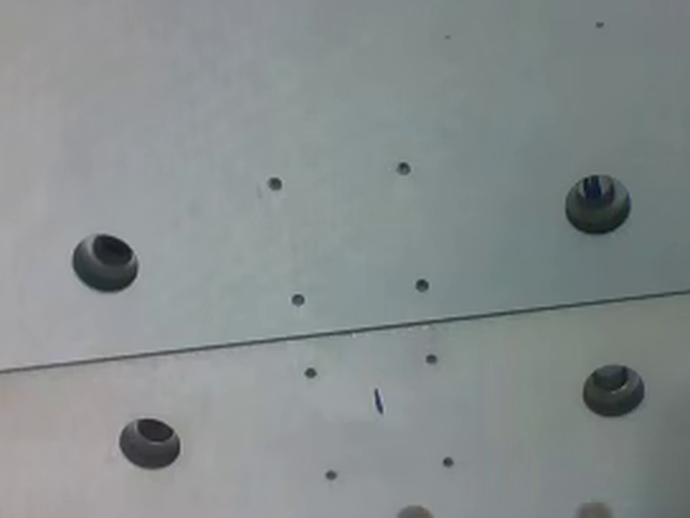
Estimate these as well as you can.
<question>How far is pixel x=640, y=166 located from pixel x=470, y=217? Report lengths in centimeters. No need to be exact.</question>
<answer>5 cm</answer>
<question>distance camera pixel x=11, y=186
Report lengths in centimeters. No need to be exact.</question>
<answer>44 cm</answer>
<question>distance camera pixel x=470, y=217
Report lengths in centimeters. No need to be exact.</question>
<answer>43 cm</answer>
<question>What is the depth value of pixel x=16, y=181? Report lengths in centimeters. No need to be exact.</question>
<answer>44 cm</answer>
